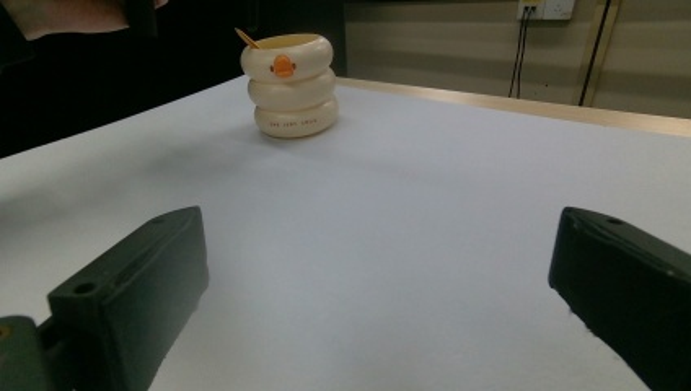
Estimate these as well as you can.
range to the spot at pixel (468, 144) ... 0.354 meters
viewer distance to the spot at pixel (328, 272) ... 0.229 meters
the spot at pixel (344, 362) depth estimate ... 0.177 meters
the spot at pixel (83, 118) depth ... 0.788 meters
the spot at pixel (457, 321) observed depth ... 0.189 meters
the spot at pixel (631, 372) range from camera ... 0.158 meters
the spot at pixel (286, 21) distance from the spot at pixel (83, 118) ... 0.676 meters
